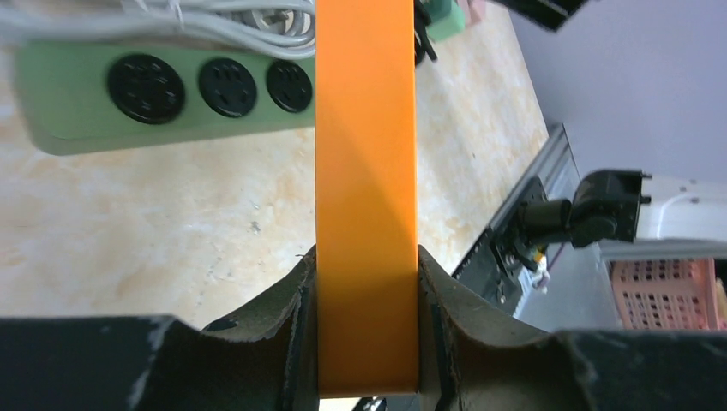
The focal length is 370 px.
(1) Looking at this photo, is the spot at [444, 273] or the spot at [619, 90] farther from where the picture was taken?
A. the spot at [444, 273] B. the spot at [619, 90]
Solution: B.
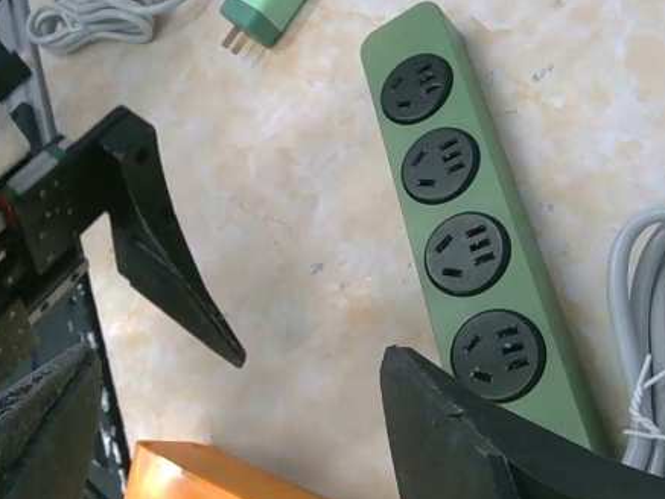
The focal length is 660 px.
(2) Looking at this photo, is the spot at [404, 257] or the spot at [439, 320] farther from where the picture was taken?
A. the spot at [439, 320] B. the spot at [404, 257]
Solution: B.
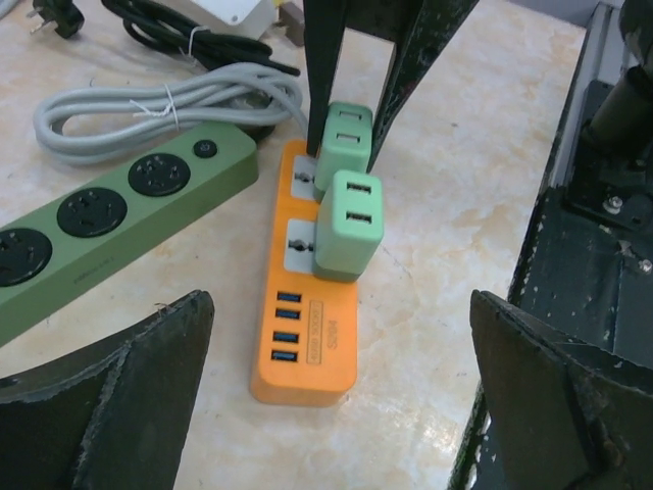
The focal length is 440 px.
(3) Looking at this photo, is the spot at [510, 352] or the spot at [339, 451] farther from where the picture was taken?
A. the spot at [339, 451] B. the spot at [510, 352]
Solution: A.
